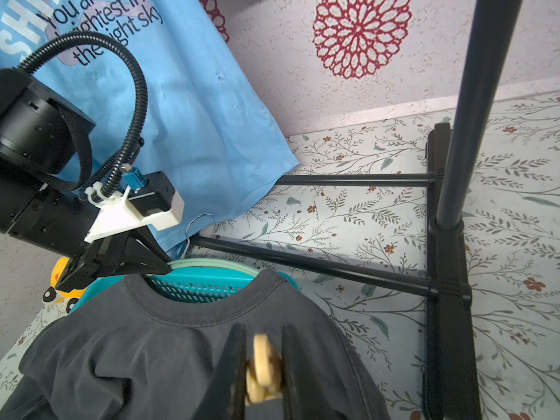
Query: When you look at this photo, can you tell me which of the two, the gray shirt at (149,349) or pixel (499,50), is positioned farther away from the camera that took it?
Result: the gray shirt at (149,349)
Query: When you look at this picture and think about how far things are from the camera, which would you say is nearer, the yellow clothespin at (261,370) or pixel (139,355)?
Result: the yellow clothespin at (261,370)
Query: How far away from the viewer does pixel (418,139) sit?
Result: approximately 17.7 inches
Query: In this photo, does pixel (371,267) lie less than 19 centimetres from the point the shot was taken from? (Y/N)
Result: N
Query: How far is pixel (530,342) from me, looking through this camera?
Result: approximately 9.6 inches
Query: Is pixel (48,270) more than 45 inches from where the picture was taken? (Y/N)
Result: N
